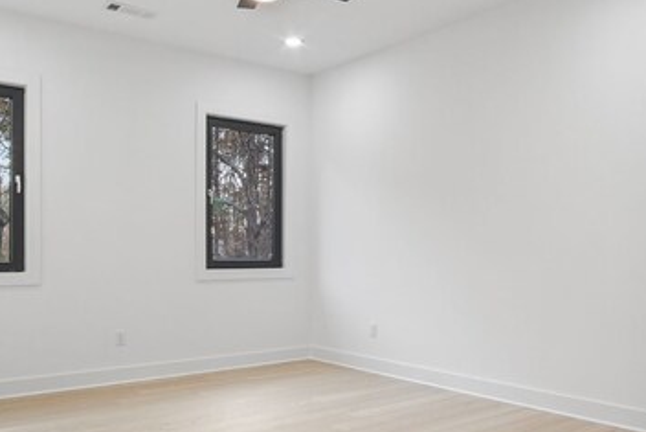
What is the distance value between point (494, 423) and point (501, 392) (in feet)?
1.99

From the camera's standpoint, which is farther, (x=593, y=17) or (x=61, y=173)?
(x=61, y=173)

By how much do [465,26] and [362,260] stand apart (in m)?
2.17

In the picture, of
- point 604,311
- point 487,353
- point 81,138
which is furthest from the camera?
point 81,138

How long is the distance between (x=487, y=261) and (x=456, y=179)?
71cm

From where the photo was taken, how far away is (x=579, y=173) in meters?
3.97

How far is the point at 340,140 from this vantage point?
615cm

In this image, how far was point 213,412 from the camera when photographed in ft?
14.2

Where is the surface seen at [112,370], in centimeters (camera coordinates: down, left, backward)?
(124, 165, -534)

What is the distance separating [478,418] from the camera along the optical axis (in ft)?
13.0

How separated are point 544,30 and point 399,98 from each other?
1.49 meters

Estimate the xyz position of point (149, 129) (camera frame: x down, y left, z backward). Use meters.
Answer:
(-0.70, 1.40, -5.66)

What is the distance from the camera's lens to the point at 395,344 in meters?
5.39

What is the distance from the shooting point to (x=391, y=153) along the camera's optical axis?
553 centimetres

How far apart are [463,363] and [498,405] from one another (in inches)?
20.4

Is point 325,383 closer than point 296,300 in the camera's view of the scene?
Yes

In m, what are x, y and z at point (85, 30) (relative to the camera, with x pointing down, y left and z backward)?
(-1.42, 1.81, -5.43)

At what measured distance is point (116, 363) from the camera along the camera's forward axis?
5.37 metres

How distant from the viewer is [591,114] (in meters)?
3.91

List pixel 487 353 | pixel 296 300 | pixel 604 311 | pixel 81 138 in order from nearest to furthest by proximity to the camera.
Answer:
pixel 604 311, pixel 487 353, pixel 81 138, pixel 296 300

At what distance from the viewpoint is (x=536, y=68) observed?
4.29 m

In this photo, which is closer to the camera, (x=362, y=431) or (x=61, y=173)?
(x=362, y=431)

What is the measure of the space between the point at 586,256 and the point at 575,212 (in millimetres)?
295
